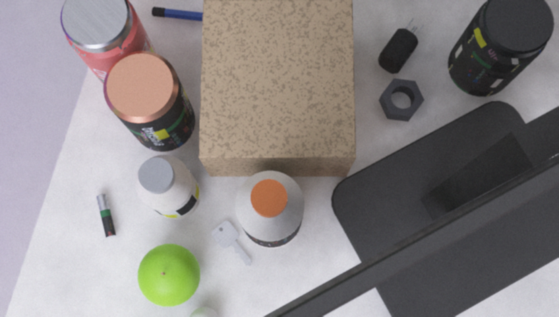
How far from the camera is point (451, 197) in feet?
1.844

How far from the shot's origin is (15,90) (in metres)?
1.421

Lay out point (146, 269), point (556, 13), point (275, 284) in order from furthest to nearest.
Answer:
1. point (556, 13)
2. point (275, 284)
3. point (146, 269)

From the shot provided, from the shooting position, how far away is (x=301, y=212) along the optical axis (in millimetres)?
565

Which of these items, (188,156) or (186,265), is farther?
(188,156)

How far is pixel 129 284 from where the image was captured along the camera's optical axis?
2.142 ft

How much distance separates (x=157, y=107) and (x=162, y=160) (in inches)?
1.80

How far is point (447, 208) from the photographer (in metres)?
0.590

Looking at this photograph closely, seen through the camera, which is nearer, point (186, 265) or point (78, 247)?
point (186, 265)

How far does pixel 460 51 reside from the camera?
645 millimetres

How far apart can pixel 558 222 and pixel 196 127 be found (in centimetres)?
38.1

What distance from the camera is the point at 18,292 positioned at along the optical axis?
0.652 metres

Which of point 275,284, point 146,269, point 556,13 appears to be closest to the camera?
point 146,269

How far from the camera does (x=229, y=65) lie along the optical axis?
0.602 m

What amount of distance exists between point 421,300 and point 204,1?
13.99 inches

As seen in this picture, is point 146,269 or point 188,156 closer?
point 146,269

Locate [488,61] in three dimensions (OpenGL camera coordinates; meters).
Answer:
(0.193, 0.089, -0.602)

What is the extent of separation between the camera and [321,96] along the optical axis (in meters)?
0.595

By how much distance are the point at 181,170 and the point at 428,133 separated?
26.5 cm

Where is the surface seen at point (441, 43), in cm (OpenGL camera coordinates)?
(17.5, 12.4, -70.5)

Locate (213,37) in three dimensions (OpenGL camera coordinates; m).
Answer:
(-0.061, 0.112, -0.608)

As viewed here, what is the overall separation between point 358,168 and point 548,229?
0.198 m

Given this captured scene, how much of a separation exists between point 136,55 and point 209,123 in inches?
3.46
